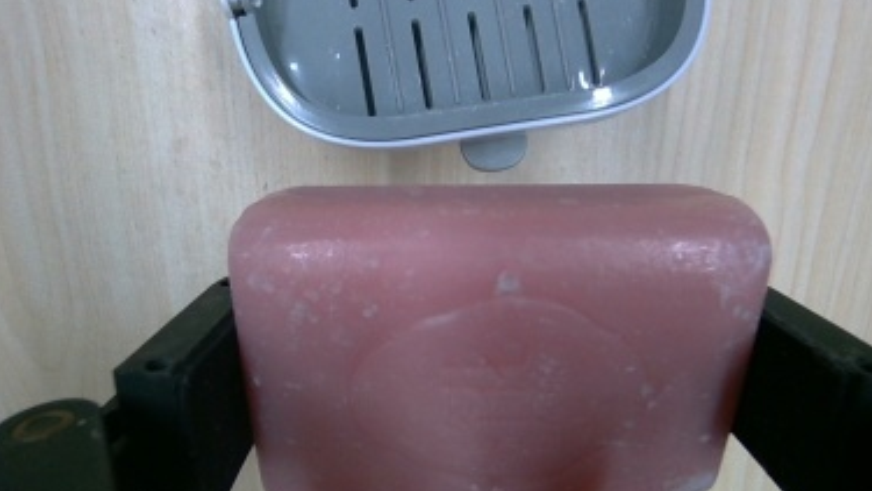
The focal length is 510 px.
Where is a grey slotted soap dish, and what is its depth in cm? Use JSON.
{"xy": [422, 87], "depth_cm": 14.6}
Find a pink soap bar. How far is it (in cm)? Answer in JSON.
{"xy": [498, 331], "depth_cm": 7.1}
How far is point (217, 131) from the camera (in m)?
0.179
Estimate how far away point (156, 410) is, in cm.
6.3
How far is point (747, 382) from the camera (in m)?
0.079
